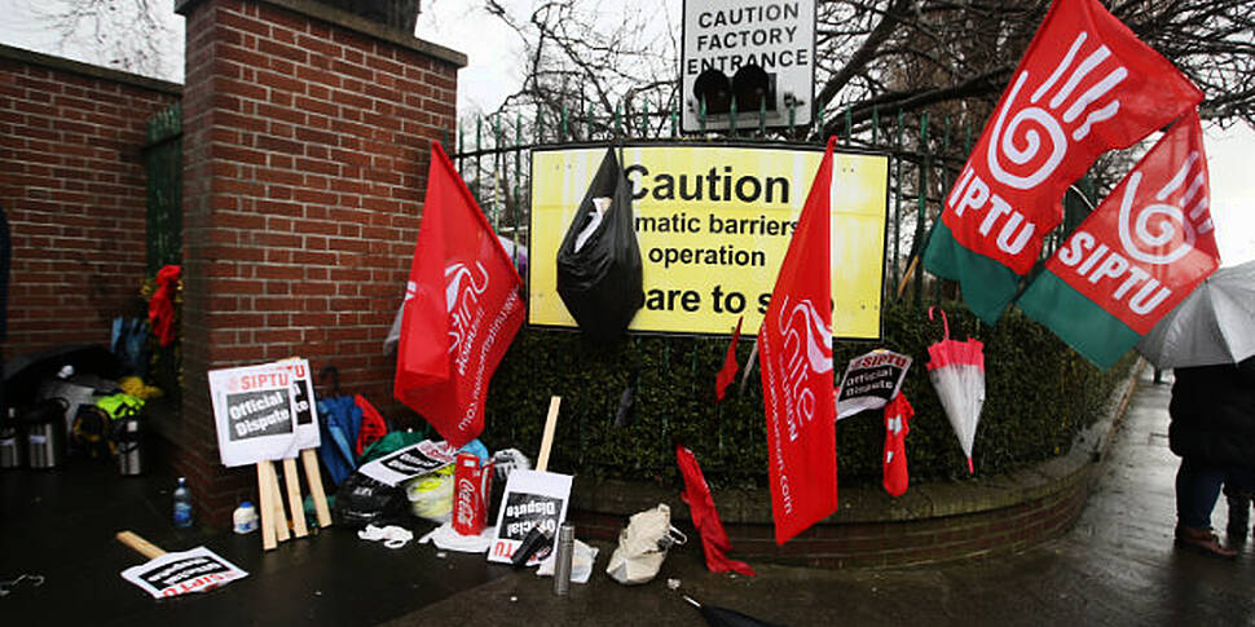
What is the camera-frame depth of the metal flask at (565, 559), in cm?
316.6
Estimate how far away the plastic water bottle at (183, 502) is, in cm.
391.4
